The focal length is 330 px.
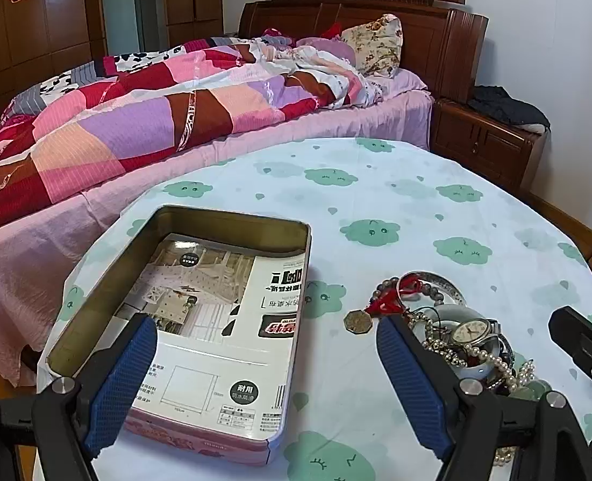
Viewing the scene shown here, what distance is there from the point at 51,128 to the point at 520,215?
3.831ft

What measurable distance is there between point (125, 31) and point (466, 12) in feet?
11.654

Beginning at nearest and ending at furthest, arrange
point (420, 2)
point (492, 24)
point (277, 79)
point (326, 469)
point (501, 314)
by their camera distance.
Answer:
1. point (326, 469)
2. point (501, 314)
3. point (277, 79)
4. point (492, 24)
5. point (420, 2)

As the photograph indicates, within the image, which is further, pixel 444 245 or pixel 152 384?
pixel 444 245

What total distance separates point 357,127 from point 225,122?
503mm

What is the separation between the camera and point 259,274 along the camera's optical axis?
30.2 centimetres

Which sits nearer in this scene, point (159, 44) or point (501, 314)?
point (501, 314)

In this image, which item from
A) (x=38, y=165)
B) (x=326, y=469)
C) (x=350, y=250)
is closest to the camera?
(x=326, y=469)

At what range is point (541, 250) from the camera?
0.324 m

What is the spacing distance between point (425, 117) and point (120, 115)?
4.193 ft

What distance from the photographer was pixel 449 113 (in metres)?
1.359

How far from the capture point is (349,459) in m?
0.173

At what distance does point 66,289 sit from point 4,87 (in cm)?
309.1

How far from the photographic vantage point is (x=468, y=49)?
125.2cm

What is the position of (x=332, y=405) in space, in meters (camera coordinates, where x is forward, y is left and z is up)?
(0.206, -0.027, -0.113)

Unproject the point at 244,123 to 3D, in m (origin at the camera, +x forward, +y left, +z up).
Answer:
(0.948, 0.150, 0.354)

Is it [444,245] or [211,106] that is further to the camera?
[211,106]

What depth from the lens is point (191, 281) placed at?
28.7cm

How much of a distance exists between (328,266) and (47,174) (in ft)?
2.353

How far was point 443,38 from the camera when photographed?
51.47 inches

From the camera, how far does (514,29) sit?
3.760 feet

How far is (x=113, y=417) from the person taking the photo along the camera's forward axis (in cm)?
6.9

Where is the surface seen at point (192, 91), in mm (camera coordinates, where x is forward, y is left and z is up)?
(927, 319, 468)
